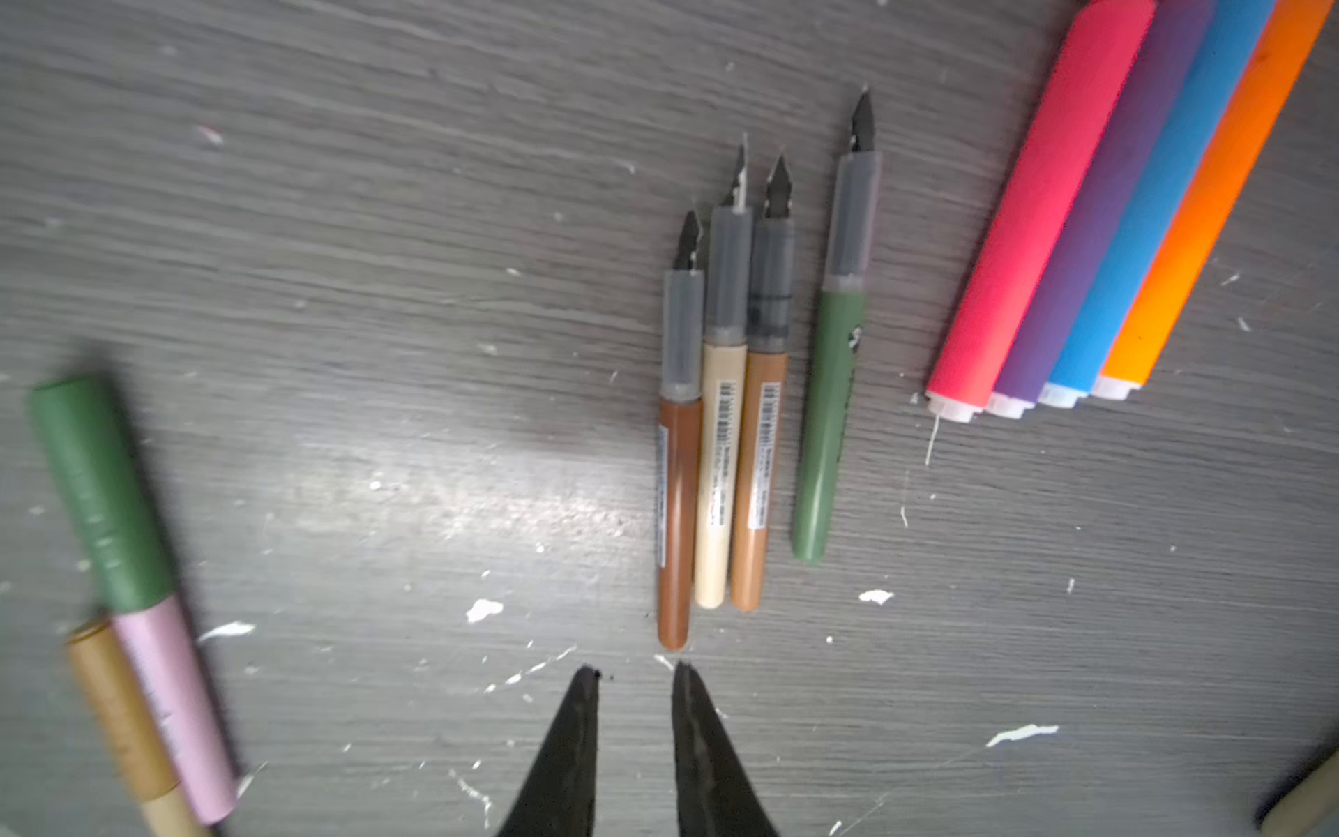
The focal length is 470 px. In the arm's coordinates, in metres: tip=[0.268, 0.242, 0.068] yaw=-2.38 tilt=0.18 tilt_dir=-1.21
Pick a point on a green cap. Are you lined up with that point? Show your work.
Green cap: at (86, 440)
Spot straight below the gripper: (624, 536)
Error right in the image ≈ -0.127 m
Error up in the image ≈ 0.041 m
Image right, in the arm's axes = (cos(yaw), sin(yaw)) = (cos(-2.38), sin(-2.38)) = (-0.724, -0.690)
Image up, in the arm's axes = (-sin(yaw), cos(yaw)) = (0.690, -0.724)
Move = error right * image right + error up * image up = -0.127 * (-0.724, -0.690) + 0.041 * (0.690, -0.724) = (0.120, 0.058) m
Target = tip + move = (0.268, 0.242) + (0.120, 0.058) = (0.388, 0.300) m
Distance to move = sqrt(0.120^2 + 0.058^2) = 0.133 m
Lined up (within 0.02 m)? 0.133 >= 0.02, so no
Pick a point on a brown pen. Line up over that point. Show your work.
Brown pen: at (685, 286)
Spot straight below the gripper: (624, 536)
Error right in the image ≈ 0.016 m
Error up in the image ≈ 0.072 m
Image right, in the arm's axes = (cos(yaw), sin(yaw)) = (cos(-2.38), sin(-2.38)) = (-0.724, -0.690)
Image up, in the arm's axes = (-sin(yaw), cos(yaw)) = (0.690, -0.724)
Move = error right * image right + error up * image up = 0.016 * (-0.724, -0.690) + 0.072 * (0.690, -0.724) = (0.038, -0.063) m
Target = tip + move = (0.268, 0.242) + (0.038, -0.063) = (0.306, 0.179) m
Distance to move = sqrt(0.038^2 + (-0.063)^2) = 0.074 m
Lined up before moving (within 0.02 m)? 0.074 >= 0.02, so no
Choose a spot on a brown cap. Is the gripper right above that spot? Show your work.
Brown cap: at (104, 672)
Spot straight below the gripper: (624, 536)
Error right in the image ≈ -0.144 m
Error up in the image ≈ -0.022 m
Image right, in the arm's axes = (cos(yaw), sin(yaw)) = (cos(-2.38), sin(-2.38)) = (-0.724, -0.690)
Image up, in the arm's axes = (-sin(yaw), cos(yaw)) = (0.690, -0.724)
Move = error right * image right + error up * image up = -0.144 * (-0.724, -0.690) + (-0.022) * (0.690, -0.724) = (0.089, 0.115) m
Target = tip + move = (0.268, 0.242) + (0.089, 0.115) = (0.357, 0.357) m
Distance to move = sqrt(0.089^2 + 0.115^2) = 0.145 m
Lined up (within 0.02 m)? 0.145 >= 0.02, so no
